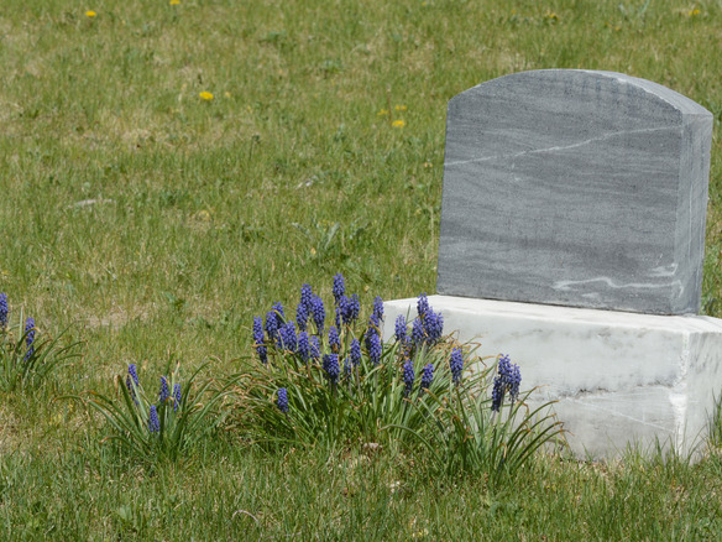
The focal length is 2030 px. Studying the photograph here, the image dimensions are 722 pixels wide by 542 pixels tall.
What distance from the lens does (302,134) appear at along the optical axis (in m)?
18.6

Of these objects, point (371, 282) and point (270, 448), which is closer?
point (270, 448)

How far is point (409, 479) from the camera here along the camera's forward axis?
8055 mm

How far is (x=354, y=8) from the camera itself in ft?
77.3

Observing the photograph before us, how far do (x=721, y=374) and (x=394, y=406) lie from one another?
5.55 ft

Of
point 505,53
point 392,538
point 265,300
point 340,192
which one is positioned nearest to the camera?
point 392,538

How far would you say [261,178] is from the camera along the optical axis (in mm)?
16969

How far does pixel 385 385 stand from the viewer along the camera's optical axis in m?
8.80

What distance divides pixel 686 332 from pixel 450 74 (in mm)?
12189

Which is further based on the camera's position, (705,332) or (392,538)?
(705,332)

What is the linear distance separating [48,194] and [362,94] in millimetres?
4983

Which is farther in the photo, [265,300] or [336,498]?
[265,300]

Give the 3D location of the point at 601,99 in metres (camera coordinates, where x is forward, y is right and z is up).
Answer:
(9.44, 1.12, 0.80)

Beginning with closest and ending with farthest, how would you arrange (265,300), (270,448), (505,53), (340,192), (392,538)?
1. (392,538)
2. (270,448)
3. (265,300)
4. (340,192)
5. (505,53)

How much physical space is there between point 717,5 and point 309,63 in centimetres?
486

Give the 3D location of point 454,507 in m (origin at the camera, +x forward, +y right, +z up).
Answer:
(7.59, 0.35, -0.89)

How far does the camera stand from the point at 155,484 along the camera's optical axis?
7.82m

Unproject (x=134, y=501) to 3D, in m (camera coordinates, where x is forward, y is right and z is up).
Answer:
(7.50, -0.84, -0.85)

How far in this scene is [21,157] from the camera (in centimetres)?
1755

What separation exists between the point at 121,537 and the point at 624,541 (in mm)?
1777

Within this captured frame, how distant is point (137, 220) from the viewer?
15.2m

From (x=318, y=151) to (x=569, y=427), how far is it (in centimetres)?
905

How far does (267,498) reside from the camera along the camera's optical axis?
7.61m
